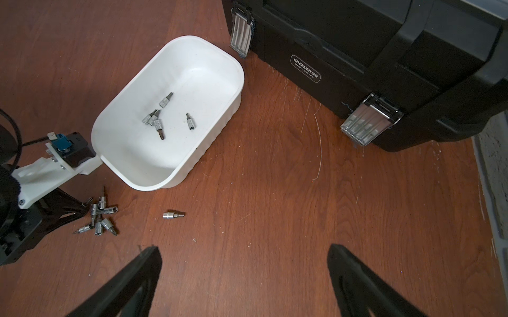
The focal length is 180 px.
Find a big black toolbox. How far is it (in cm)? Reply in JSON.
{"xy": [410, 60], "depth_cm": 18.0}
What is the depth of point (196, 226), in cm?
28.8
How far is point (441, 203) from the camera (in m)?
0.28
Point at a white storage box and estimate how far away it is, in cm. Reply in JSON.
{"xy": [191, 68], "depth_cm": 36.8}
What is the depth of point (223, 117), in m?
0.28
